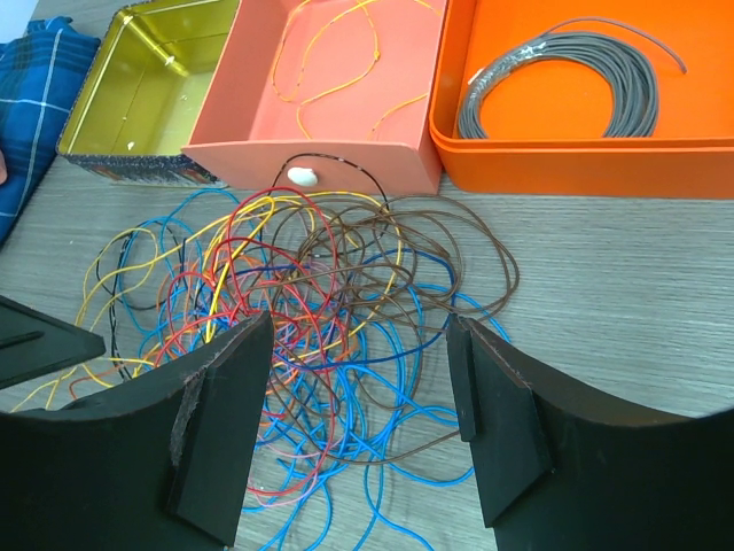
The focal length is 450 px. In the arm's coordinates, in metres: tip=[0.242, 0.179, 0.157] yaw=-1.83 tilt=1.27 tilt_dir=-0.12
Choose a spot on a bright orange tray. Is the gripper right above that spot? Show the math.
Bright orange tray: at (574, 167)
Where the gripper would land: (455, 382)
Offset right in the picture: about 0.082 m
Offset up in the picture: about 0.109 m
Picture right, in the arm's axes = (cos(yaw), sin(yaw)) = (cos(-1.83), sin(-1.83)) = (-0.256, -0.967)
Picture up, in the arm's axes = (-sin(yaw), cos(yaw)) = (0.967, -0.256)
Move = offset right * picture right + offset up * picture up = 0.082 * (-0.256, -0.967) + 0.109 * (0.967, -0.256) = (0.084, -0.107) m
Target = tip + move = (0.242, 0.179) + (0.084, -0.107) = (0.326, 0.072) m
Distance to move = sqrt(0.084^2 + (-0.107)^2) = 0.136 m
Lined up (within 0.02 m)? 0.136 >= 0.02, so no
